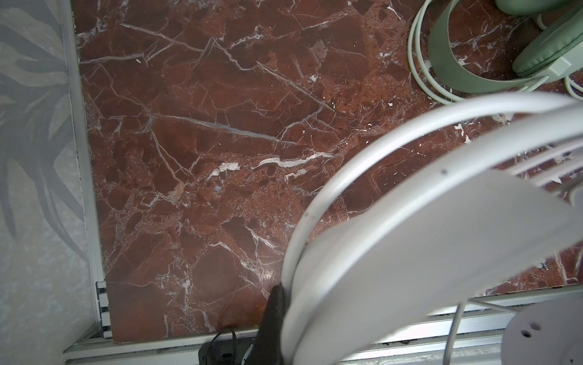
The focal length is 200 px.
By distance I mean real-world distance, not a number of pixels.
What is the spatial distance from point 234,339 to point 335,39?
0.457m

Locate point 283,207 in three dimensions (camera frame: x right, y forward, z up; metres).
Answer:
(-0.011, 0.318, -0.037)

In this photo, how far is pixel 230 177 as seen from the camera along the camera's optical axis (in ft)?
1.053

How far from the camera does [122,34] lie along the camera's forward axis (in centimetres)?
32.8

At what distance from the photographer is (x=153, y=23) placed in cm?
32.6

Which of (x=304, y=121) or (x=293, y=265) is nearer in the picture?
(x=293, y=265)

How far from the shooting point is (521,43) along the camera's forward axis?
12.11 inches

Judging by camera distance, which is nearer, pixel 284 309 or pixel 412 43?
pixel 284 309

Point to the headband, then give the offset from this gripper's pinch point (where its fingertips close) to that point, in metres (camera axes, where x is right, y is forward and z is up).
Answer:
(448, 67), offset (0.220, 0.190, 0.199)

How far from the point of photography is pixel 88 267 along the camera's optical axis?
1.236 ft

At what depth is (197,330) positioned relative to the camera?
1.055 ft

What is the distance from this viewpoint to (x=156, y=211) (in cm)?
32.4

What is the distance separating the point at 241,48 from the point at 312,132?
168 mm

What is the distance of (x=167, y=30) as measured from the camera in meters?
0.326

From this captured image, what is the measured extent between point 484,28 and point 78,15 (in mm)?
639

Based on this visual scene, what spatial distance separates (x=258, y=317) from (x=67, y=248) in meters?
0.346

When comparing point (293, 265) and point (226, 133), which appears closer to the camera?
point (293, 265)

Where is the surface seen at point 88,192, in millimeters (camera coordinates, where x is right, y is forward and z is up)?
(-350, 354, -17)
